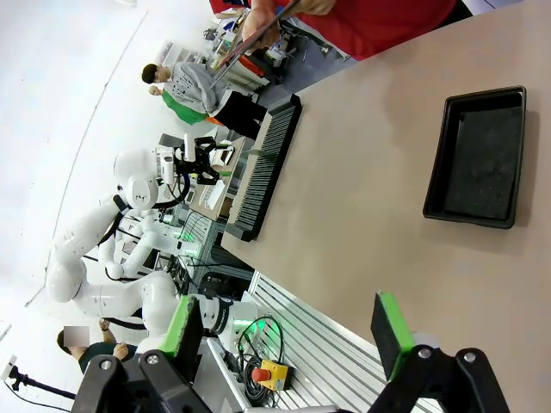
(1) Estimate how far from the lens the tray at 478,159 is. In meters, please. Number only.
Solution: 0.348
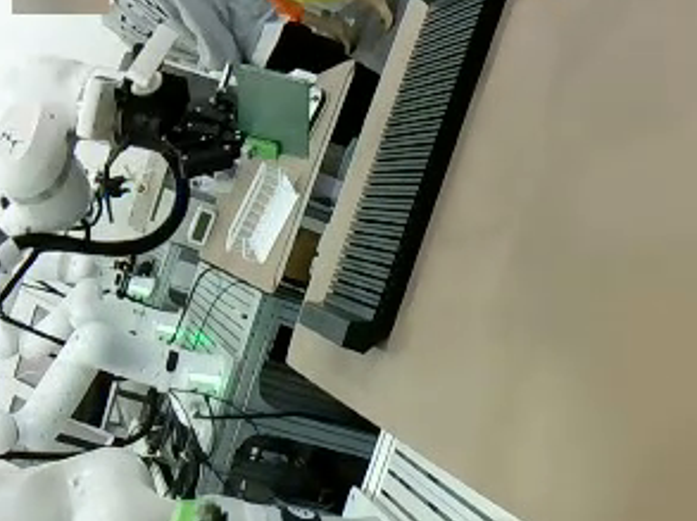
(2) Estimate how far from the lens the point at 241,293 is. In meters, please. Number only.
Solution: 2.315
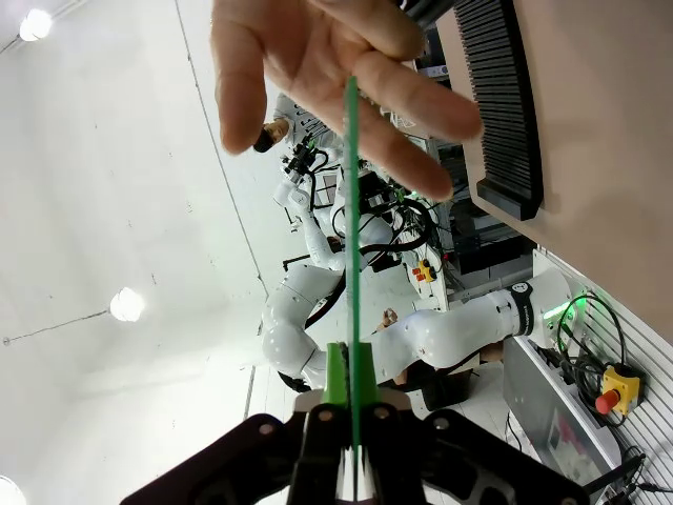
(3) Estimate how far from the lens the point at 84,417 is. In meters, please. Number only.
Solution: 3.774
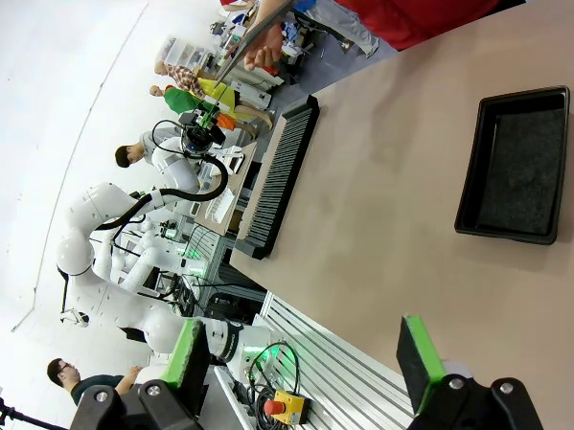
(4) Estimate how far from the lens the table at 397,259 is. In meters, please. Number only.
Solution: 0.508
